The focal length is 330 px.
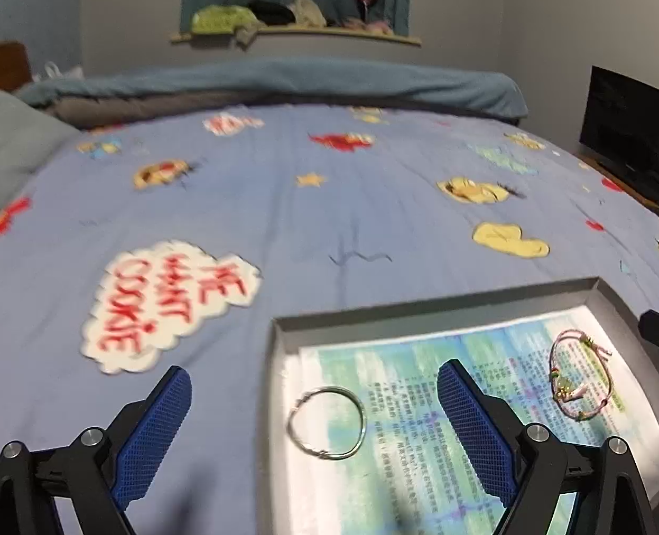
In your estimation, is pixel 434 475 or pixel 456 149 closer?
pixel 434 475

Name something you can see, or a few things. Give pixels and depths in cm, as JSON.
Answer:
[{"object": "tray", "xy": [432, 302], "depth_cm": 21.1}]

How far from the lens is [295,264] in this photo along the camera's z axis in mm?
292

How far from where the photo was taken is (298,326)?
0.669 ft

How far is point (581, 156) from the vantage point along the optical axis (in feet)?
4.29

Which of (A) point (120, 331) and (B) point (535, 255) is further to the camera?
(B) point (535, 255)

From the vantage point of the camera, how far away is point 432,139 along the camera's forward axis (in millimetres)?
675

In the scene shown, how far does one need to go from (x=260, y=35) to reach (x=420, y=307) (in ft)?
6.90

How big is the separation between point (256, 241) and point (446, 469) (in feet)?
0.86

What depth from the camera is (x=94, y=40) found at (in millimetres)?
1300

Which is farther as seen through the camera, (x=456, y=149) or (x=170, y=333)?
(x=456, y=149)

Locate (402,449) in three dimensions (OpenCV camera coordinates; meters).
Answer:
(0.042, 0.103, 0.161)

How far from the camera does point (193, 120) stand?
2.406 ft

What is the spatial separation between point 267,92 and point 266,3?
5.002 feet

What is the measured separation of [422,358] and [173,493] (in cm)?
17.9

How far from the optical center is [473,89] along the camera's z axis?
36.77 inches

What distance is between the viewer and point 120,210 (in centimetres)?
36.6

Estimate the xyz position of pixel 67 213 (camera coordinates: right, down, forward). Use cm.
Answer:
(-37.6, -8.3, 35.3)
